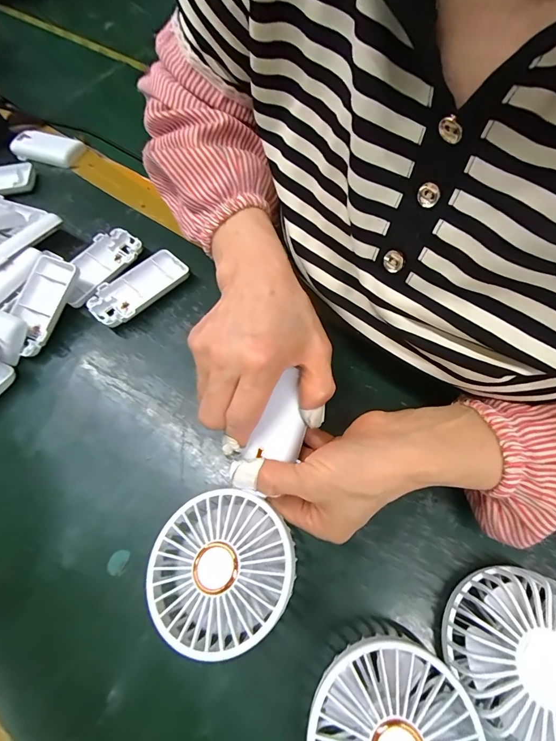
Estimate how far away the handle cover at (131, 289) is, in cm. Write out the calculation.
Opposite edges: (94, 317), (182, 261)
Actual size ≈ 10.2 cm
Size in the image = √((182 - 94)² + (317 - 261)²) = 104 px
Focal length ≈ 360 px
Depth = focal length · actual size / size in the image = 360 · 10.2 / 104 = 35.3 cm
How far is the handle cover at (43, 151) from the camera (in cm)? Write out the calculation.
Opposite edges: (10, 142), (81, 156)
Actual size ≈ 9.2 cm
Size in the image = √((81 - 10)² + (156 - 142)²) = 72 px
Depth = focal length · actual size / size in the image = 360 · 9.2 / 72 = 46.0 cm
